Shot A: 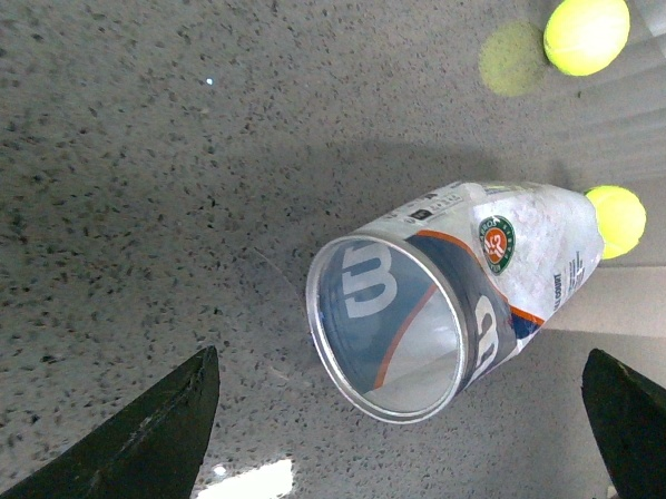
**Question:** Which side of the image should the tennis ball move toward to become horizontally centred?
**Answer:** Left

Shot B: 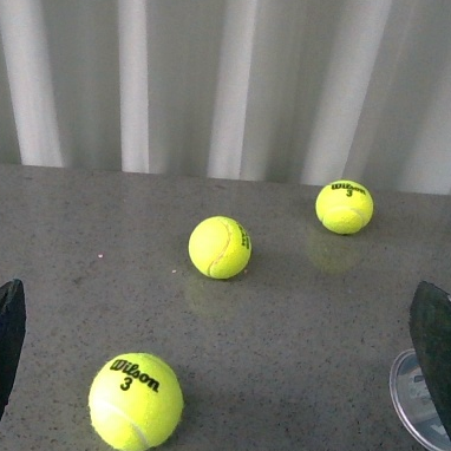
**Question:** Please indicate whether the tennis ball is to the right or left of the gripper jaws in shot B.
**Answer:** Left

